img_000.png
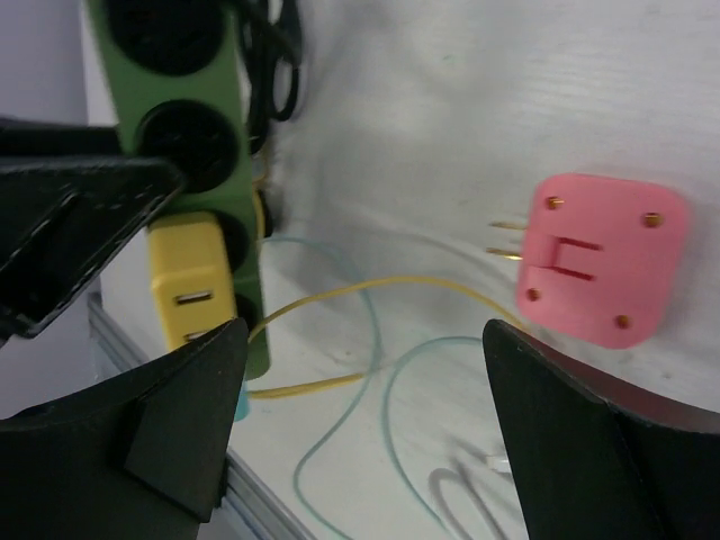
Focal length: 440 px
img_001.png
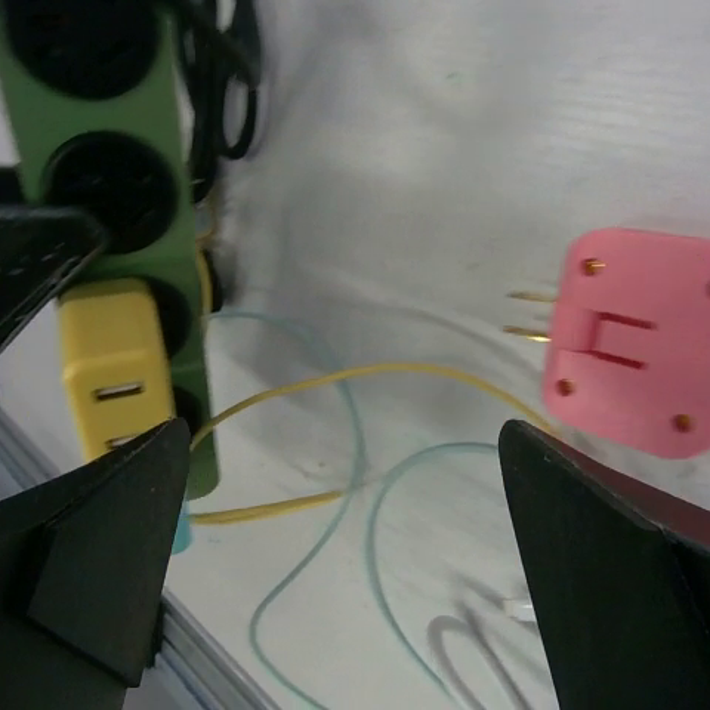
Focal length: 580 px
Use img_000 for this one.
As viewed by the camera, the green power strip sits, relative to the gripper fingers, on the left.
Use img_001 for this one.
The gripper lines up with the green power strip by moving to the left.
